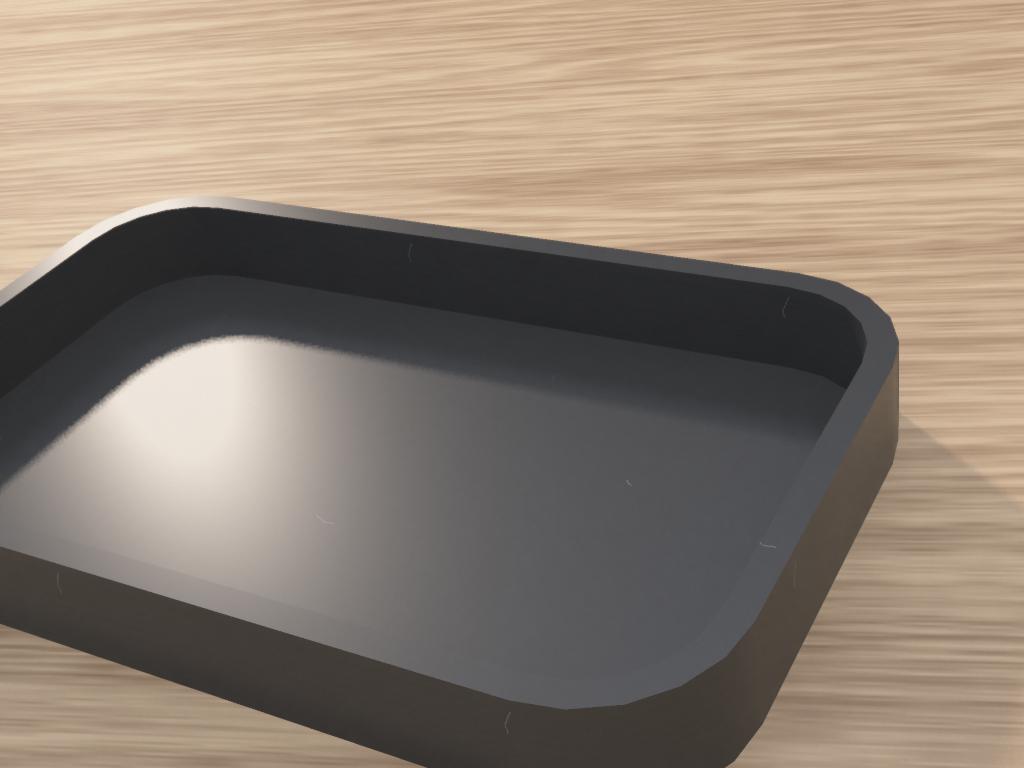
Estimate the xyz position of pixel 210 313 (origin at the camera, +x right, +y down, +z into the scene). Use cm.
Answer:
(-8.4, -2.0, 41.0)

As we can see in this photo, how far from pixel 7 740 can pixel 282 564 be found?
6.4 cm

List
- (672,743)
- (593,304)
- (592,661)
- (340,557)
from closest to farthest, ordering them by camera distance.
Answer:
(672,743)
(592,661)
(340,557)
(593,304)

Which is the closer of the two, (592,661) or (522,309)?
(592,661)

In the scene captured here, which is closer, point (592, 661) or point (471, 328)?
point (592, 661)

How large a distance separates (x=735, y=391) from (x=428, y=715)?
123 mm

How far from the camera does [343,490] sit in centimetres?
33.4

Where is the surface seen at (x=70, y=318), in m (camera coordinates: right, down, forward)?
(-0.121, -0.018, 0.406)

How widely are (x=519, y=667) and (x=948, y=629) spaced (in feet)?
0.265

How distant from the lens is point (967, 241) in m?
0.390

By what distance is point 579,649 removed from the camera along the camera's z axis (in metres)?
0.282

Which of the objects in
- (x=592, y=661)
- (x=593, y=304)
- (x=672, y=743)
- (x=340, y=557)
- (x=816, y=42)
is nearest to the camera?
(x=672, y=743)

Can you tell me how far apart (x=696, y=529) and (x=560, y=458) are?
40mm

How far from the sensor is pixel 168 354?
1.297 ft

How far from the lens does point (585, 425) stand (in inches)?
13.45

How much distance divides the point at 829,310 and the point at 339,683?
0.461 ft

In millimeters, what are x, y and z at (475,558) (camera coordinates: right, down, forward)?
(-8, 36, 308)

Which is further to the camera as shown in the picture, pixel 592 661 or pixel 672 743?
pixel 592 661

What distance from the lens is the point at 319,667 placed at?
0.871 ft

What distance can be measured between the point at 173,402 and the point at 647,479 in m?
0.128

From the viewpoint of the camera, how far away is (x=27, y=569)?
298 millimetres

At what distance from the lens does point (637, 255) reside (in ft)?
1.175

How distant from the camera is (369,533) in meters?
0.320
